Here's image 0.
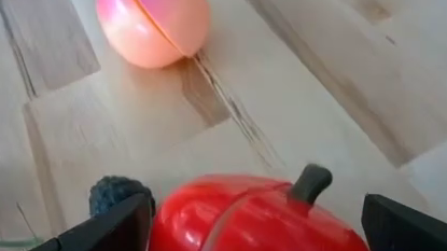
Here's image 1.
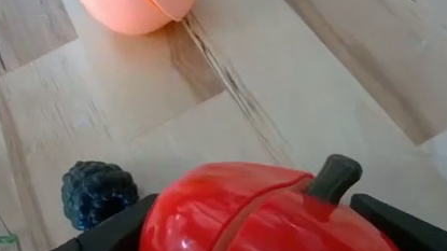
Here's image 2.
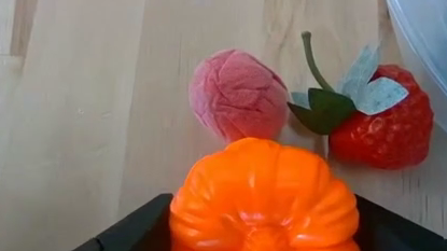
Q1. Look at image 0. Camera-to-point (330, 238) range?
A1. 7.8 cm

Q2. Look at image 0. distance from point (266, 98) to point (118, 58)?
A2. 8.2 cm

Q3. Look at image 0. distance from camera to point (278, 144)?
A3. 14.4 cm

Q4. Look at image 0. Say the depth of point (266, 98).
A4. 15.9 cm

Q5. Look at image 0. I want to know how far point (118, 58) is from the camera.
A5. 18.6 cm

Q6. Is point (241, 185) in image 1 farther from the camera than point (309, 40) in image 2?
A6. no

